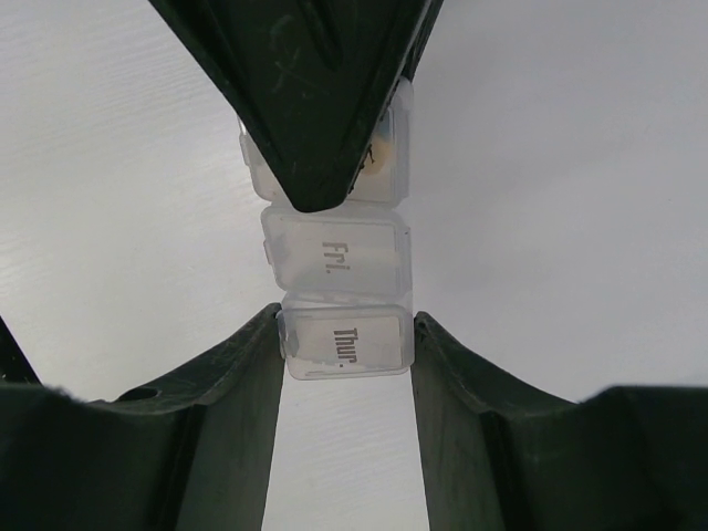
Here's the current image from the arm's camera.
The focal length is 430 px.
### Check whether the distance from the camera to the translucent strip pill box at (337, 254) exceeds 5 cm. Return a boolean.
True

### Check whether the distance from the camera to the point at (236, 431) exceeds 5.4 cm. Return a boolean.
True

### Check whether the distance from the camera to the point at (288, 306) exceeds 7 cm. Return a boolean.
True

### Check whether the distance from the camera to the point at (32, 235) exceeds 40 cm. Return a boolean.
False

